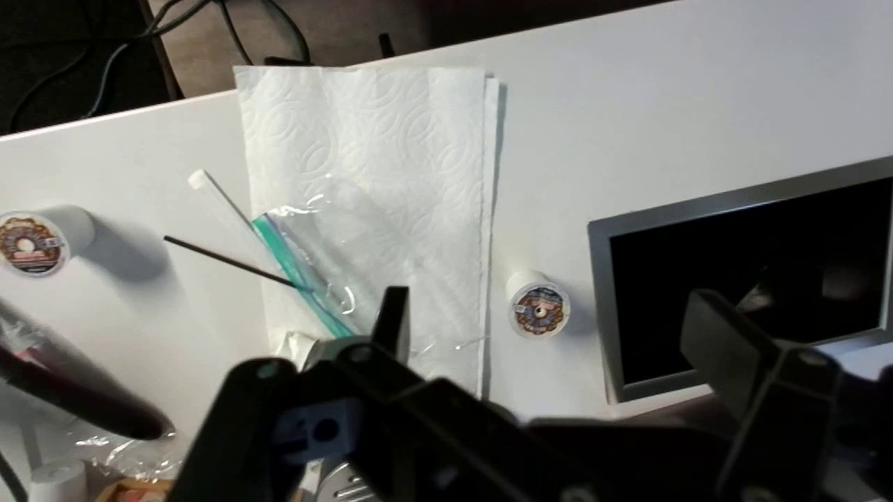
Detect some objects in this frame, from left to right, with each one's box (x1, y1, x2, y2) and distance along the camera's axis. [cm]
- white plastic tube: [0, 205, 96, 277]; 34.0 cm
- clear plastic wrapper: [0, 301, 186, 491]; 44.3 cm
- white paper towel: [235, 67, 498, 393]; 38.9 cm
- clear plastic wrapper: [253, 175, 483, 376]; 41.0 cm
- clear plastic zip bag: [253, 178, 396, 337]; 40.6 cm
- black screen monitor: [589, 158, 893, 401]; 45.7 cm

